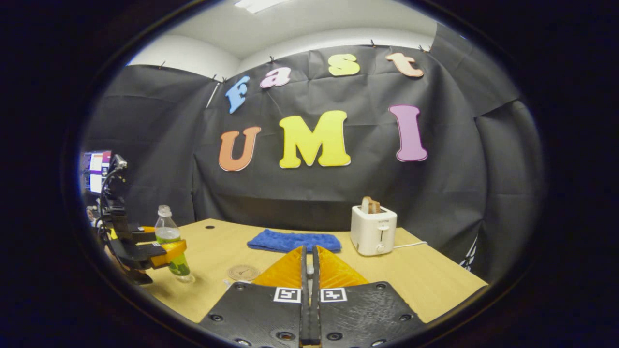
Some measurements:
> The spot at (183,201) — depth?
It's 789mm away.
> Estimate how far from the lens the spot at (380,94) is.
Roughly 636mm from the viewpoint.
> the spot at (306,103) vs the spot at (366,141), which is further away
Probably the spot at (306,103).
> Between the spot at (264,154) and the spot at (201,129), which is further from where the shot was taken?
The spot at (201,129) is further.
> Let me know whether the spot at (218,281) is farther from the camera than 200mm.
Yes.
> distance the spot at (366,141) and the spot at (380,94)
Somewhere around 328mm.
